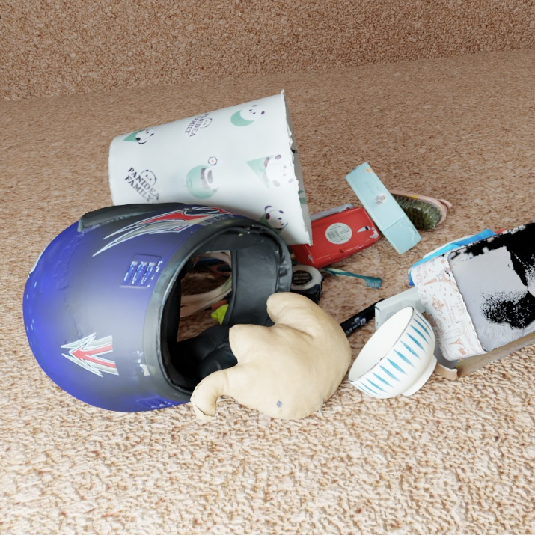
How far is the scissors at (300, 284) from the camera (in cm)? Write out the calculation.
Edges: (183, 297), (322, 282)
True size parallel to the image plane ~ 22.3 cm
Size in the image = sqrt((322 - 183)**2 + (297 - 282)**2) = 140 px
Focal length ~ 690 px
Distance from the camera = focal length * true size / size in the image = 690 * 22.3 / 140 = 109.9 cm
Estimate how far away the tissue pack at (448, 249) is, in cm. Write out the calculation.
Edges: (408, 279), (489, 229)
True size parallel to the image plane ~ 14.3 cm
Size in the image = sqrt((489 - 408)**2 + (279 - 229)**2) = 95 px
Distance from the camera = focal length * true size / size in the image = 690 * 14.3 / 95 = 103.9 cm
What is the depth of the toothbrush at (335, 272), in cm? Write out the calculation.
Edges: (293, 266), (381, 283)
True size parallel to the image plane ~ 14.6 cm
Size in the image = sqrt((381 - 293)**2 + (283 - 266)**2) = 90 px
Distance from the camera = focal length * true size / size in the image = 690 * 14.6 / 90 = 111.9 cm
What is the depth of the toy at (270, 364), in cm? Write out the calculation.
Edges: (197, 383), (340, 383)
True size parallel to the image plane ~ 16.7 cm
Size in the image = 340 - 197 = 143 px
Distance from the camera = focal length * true size / size in the image = 690 * 16.7 / 143 = 80.6 cm
